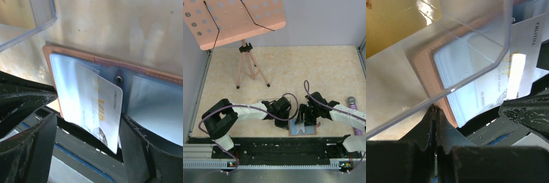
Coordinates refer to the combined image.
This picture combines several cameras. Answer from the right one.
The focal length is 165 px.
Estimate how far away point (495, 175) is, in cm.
2.9
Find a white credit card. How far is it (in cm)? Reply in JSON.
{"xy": [515, 72], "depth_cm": 14.7}
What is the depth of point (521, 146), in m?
0.033
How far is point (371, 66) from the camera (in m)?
0.101
